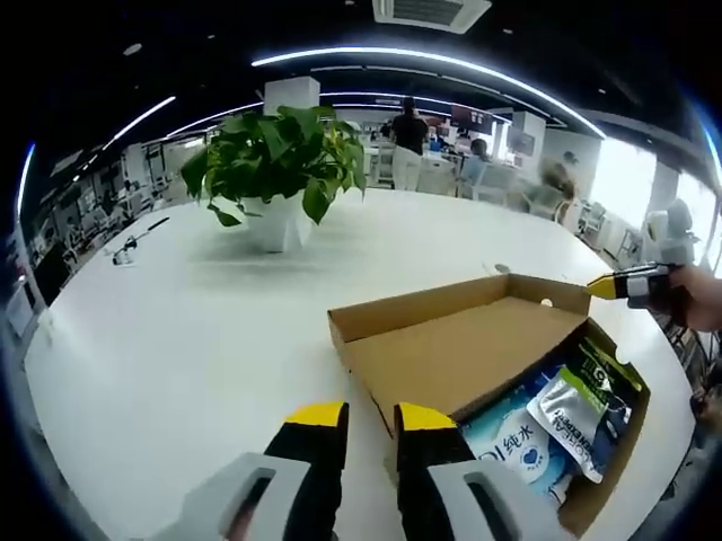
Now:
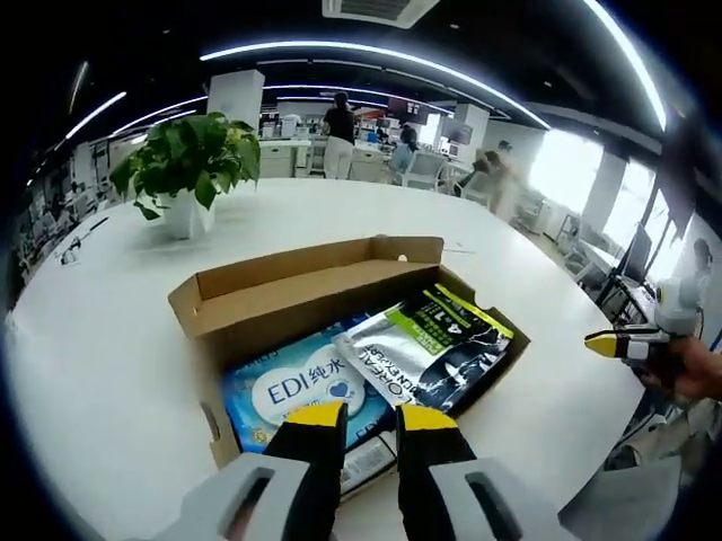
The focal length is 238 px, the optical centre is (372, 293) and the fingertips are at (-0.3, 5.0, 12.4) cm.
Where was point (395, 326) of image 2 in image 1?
[573, 388]
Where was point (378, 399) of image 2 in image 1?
[557, 459]
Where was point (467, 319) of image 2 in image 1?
[611, 374]
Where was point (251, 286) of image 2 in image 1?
[395, 329]
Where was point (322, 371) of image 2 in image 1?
[515, 440]
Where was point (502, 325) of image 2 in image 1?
[634, 379]
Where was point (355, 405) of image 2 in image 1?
[543, 469]
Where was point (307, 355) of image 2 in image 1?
[498, 424]
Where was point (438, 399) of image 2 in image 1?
[603, 456]
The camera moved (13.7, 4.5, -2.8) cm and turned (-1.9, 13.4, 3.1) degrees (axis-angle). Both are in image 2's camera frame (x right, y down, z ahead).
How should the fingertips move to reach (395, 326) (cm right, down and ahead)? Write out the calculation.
Match in image 1: (573, 388)
Lens distortion: too large to triangulate
Depth by eye ≈ 23.4 cm
Right of the camera = (x - centre x) · depth / focal length = (395 - 372) · 23.4 / 238 = 2.3 cm
Down from the camera = (y - centre y) · depth / focal length = (326 - 293) · 23.4 / 238 = 3.2 cm
From the fingertips = (right, down, depth) - fingertips = (2.3, 3.2, 23.4) - (-0.3, 5.0, 12.4) = (2.6, -1.8, 11.0) cm
Between the fingers? no
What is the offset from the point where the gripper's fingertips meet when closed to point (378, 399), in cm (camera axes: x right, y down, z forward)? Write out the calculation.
Match in image 1: (557, 459)
Lens distortion: too large to triangulate
Depth by eye ≈ 19.4 cm
Right of the camera ≈ 0.6 cm
Down from the camera ≈ 9.3 cm
From the fingertips = (right, down, depth) - fingertips = (0.6, 9.3, 19.4) - (-0.3, 5.0, 12.4) = (0.9, 4.3, 7.0) cm
Between the fingers? no
